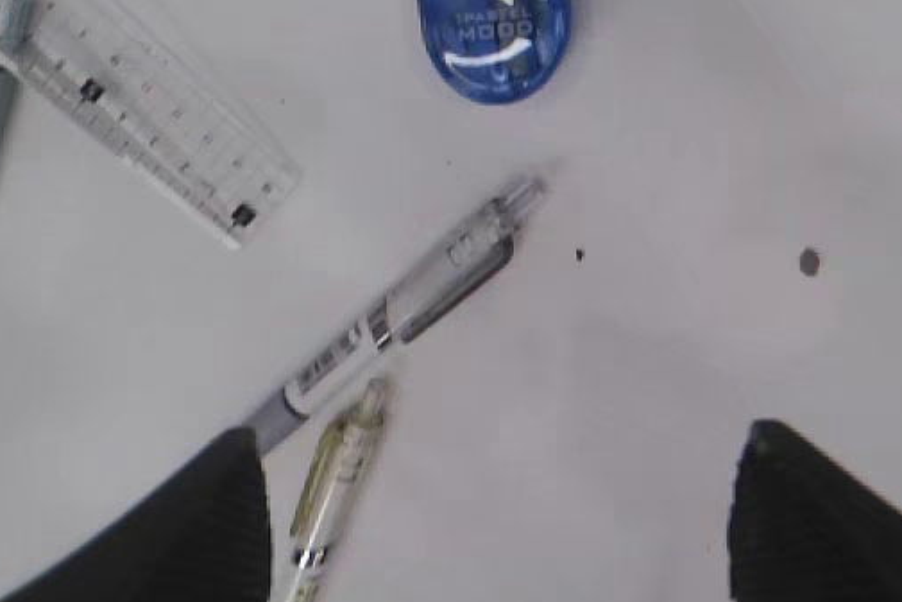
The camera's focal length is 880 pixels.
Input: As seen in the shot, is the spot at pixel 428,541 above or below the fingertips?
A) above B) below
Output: B
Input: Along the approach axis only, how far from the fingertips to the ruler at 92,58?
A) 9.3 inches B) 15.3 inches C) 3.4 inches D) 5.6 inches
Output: D
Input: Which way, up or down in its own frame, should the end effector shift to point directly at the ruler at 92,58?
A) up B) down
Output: A
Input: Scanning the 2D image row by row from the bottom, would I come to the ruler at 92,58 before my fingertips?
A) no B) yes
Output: A
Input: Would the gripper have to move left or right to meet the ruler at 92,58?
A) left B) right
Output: A
